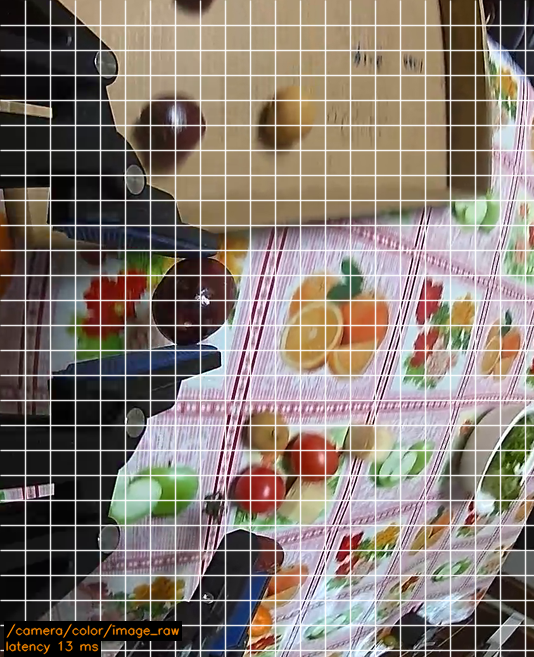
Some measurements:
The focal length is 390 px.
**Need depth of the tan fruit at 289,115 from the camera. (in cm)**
17.0 cm.

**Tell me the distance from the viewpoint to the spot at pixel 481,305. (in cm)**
33.7 cm.

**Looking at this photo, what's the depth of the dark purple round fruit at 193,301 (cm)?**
11.7 cm.

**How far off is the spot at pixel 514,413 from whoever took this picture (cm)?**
34.8 cm.

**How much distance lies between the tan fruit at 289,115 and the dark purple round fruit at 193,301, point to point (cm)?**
11.4 cm.

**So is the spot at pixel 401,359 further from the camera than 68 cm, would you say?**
No.

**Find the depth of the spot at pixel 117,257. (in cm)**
17.6 cm.

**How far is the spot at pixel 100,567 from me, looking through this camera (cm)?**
20.9 cm.

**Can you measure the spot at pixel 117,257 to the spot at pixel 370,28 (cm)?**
21.2 cm.

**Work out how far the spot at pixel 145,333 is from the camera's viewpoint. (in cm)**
19.3 cm.

